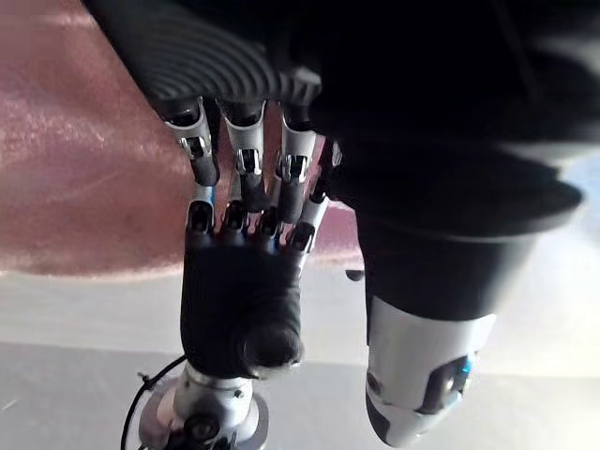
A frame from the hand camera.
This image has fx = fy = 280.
The towel at (84,187): how much farther than the spot at (445,359)? Roughly is fine.
103 mm.

Estimate the camera's range to the spot at (405,378). Roughly is fine.
94 mm.

How far away from the viewer does the spot at (272,230) sit? Roughly is fine.
170 mm.

What's the camera depth reading for the spot at (30,182)? Roughly is fine.
173 mm.

Under 50 mm from the camera, the spot at (282,104)? (yes/no)
No.

Which of the spot at (475,337) and the spot at (119,133) is the camera farther from?
The spot at (119,133).

Work out how far the spot at (282,104) is from the towel at (84,187). Roughly is fine.
152 mm.

